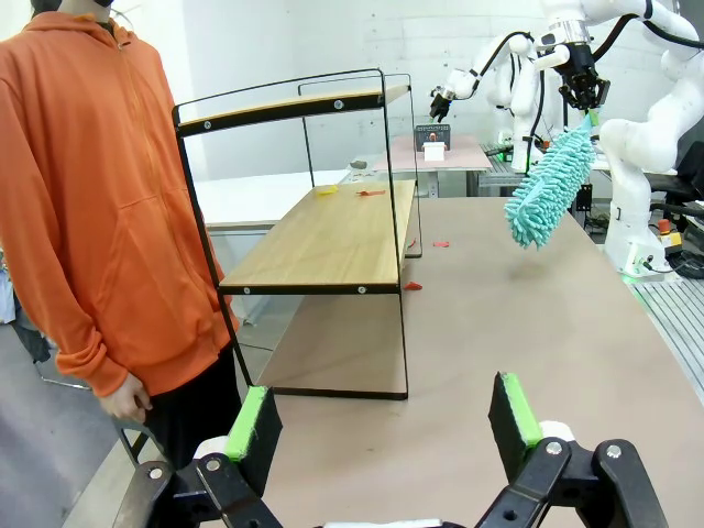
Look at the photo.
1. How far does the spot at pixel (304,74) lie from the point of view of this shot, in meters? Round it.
approximately 3.35 m
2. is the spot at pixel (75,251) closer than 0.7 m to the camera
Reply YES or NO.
YES
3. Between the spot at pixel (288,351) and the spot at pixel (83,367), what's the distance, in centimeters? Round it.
approximately 32 cm
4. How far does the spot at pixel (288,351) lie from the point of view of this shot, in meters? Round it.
approximately 0.57 m
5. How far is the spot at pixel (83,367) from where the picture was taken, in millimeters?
approximately 482 mm
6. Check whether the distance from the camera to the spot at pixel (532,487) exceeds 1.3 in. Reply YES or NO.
YES
